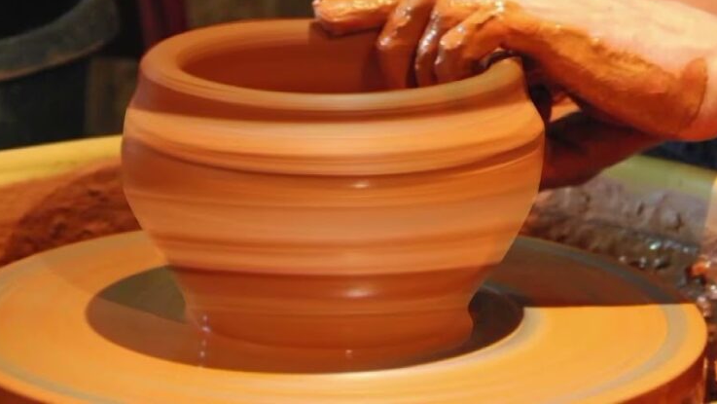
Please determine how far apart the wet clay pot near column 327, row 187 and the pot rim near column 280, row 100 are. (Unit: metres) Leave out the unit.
0.043
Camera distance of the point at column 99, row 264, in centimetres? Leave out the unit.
105.1
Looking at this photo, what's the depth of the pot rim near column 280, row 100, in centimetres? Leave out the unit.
90.3
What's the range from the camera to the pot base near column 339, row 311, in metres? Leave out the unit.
0.918
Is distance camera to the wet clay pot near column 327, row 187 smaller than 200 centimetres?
yes
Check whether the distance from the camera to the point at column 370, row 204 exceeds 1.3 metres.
no
